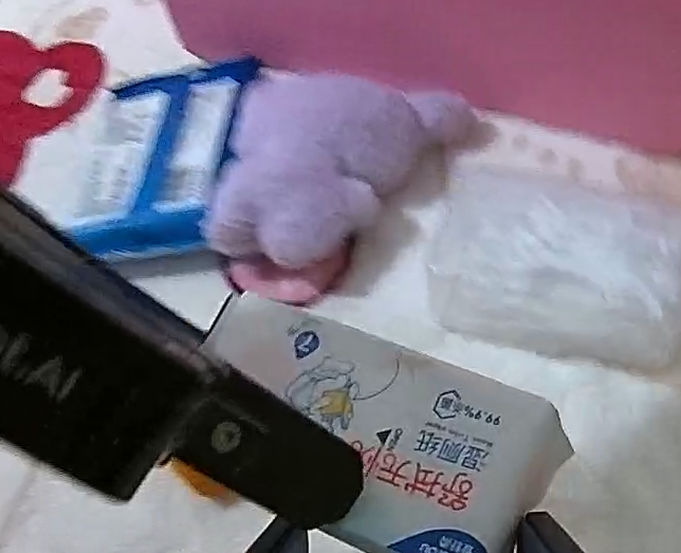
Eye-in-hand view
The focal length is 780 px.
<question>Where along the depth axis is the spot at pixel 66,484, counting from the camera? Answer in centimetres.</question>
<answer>24.0 centimetres.</answer>
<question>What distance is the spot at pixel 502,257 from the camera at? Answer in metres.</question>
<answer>0.255 metres.</answer>
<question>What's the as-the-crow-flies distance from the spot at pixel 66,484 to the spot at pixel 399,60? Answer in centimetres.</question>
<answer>22.4 centimetres.</answer>
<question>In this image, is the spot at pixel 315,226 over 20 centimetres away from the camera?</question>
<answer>Yes.</answer>
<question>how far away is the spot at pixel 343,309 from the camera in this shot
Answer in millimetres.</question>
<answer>273 millimetres.</answer>
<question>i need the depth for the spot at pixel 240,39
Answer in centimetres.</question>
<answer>37.8 centimetres.</answer>
